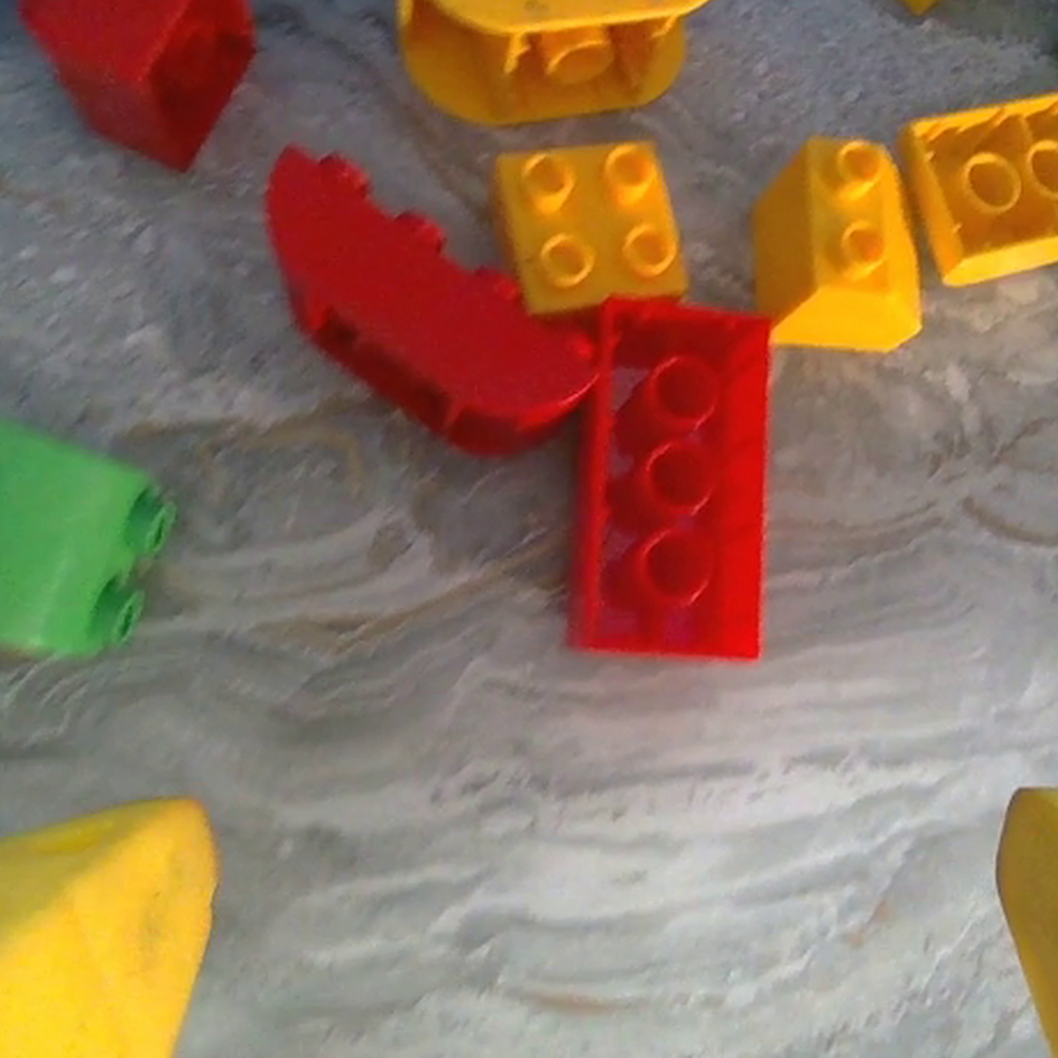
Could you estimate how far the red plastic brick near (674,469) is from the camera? It's about 164 millimeters away.
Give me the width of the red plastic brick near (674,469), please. 34 millimeters or so.
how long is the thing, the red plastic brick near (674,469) It's 63 millimeters long.
